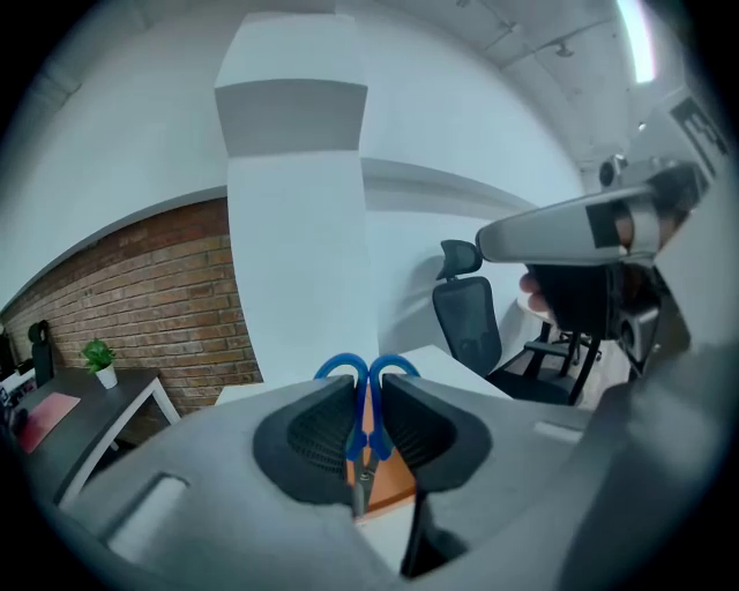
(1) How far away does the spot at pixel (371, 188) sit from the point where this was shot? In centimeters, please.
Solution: ~68.6 cm
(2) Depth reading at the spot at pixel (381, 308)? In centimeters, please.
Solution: ~80.8 cm
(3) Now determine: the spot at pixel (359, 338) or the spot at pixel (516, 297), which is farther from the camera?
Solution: the spot at pixel (516, 297)
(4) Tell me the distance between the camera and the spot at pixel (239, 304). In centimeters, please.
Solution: ~60.5 cm
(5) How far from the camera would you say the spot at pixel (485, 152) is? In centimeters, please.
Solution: ~67.0 cm
